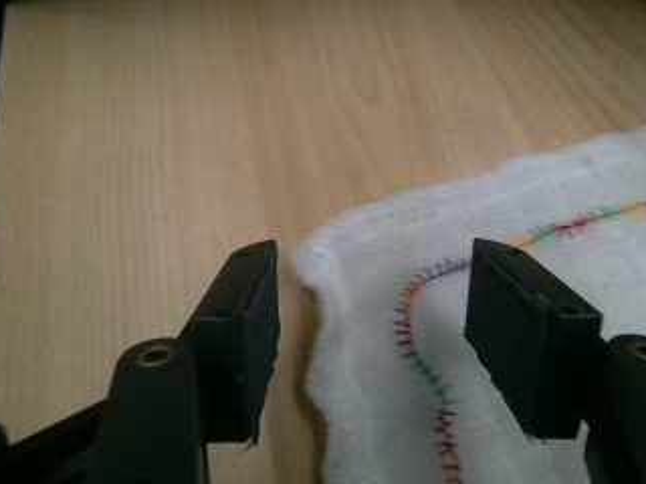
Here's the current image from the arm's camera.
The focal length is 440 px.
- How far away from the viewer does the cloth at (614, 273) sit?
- 158 mm
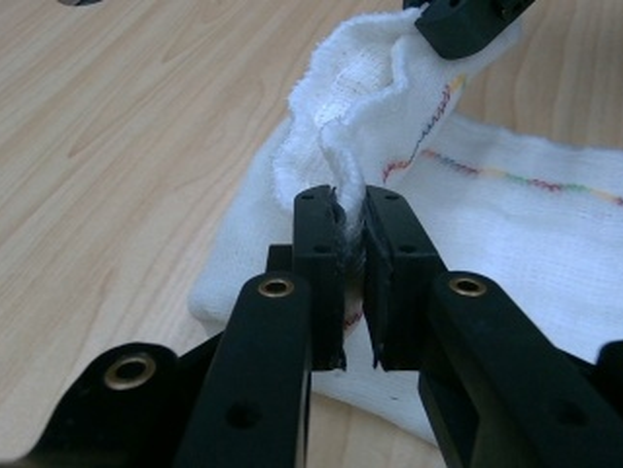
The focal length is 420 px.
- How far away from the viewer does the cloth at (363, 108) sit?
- 106 mm
